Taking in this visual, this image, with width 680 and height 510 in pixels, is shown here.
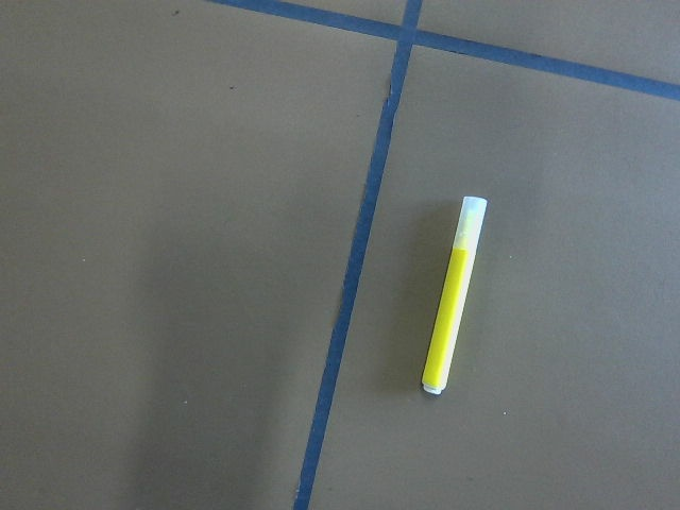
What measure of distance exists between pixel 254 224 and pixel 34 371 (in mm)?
185

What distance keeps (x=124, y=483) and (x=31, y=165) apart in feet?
0.76

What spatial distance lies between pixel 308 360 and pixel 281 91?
0.610 feet

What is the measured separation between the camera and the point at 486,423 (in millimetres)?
335

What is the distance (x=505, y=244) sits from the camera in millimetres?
334

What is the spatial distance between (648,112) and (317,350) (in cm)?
27.7

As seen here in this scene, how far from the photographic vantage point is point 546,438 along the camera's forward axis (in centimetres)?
33.4

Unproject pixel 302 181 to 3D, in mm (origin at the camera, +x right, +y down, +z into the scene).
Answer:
(-27, -50, 337)

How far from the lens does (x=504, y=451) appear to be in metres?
0.33

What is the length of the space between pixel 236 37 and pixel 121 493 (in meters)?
0.33

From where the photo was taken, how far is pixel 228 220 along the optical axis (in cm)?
33.9

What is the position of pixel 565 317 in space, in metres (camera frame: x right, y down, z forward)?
(0.152, 0.043, 0.333)

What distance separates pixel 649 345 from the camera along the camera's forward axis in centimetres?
33.2

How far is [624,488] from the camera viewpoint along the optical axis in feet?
1.09

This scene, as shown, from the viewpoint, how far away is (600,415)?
1.092ft

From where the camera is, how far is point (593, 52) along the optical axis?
0.33 metres

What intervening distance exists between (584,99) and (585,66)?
2.2cm

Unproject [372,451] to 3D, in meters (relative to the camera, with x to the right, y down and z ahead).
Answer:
(0.021, 0.135, 0.337)
